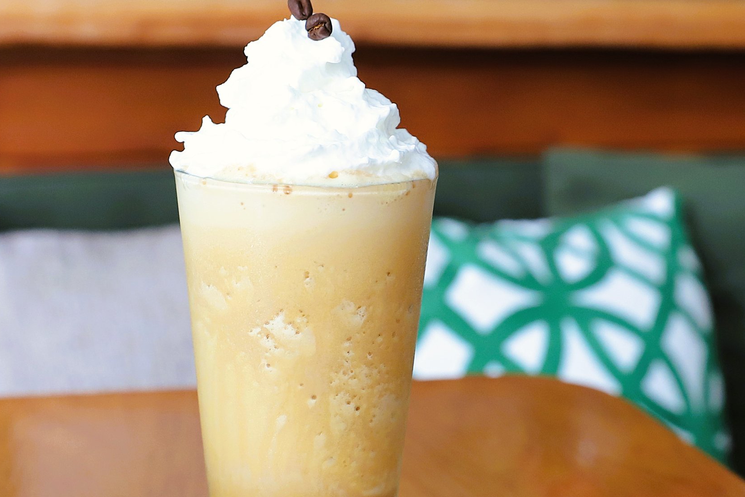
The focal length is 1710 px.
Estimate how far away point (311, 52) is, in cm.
108.9
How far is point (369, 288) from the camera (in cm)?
105.8
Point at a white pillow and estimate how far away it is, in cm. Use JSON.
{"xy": [65, 310], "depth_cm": 178.7}
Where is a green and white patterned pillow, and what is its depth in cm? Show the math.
Position in the image: (580, 308)
Opposite edges: (425, 270), (714, 343)
Size in pixels = √((714 − 425)² + (343 − 270)²) = 298 px
Actual size ≈ 31.0 cm
Distance from the camera = focal length × actual size ÷ size in pixels = 1710 × 31.0 ÷ 298 = 177.9 cm
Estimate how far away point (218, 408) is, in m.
1.09
